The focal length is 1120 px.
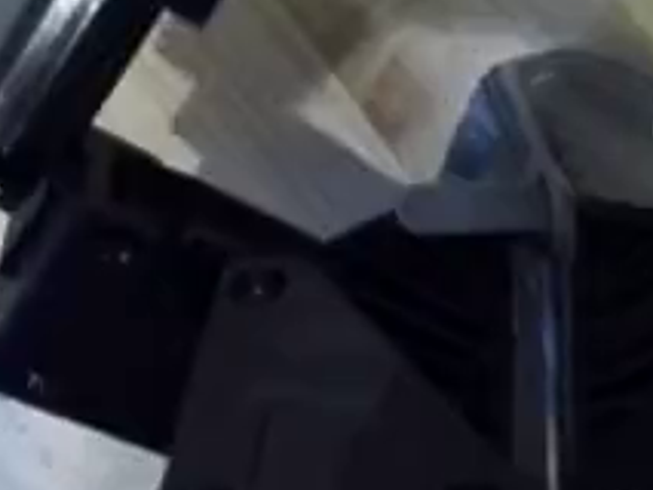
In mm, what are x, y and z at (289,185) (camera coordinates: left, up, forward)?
(10, 18, 333)

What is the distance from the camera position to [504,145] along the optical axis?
0.226 metres

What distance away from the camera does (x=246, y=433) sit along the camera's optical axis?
0.147m

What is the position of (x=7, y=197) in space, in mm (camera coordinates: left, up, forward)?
(53, 9, 203)

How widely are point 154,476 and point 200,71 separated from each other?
0.400 feet

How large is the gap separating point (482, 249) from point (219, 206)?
2.87 inches

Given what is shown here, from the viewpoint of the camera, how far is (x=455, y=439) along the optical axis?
137mm

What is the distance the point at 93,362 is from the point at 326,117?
12.7 cm

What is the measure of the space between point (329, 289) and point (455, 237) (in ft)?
0.087

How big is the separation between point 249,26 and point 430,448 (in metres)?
0.212

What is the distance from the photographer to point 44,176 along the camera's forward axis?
20.4cm

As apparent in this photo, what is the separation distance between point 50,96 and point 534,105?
0.093m

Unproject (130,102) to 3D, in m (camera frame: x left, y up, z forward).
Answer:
(0.056, 0.042, 0.338)

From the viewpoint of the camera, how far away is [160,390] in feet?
0.743

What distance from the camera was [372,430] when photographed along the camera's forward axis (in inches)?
5.58

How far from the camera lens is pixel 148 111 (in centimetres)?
33.8

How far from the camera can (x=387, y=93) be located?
0.322m

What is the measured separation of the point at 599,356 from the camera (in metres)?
0.145
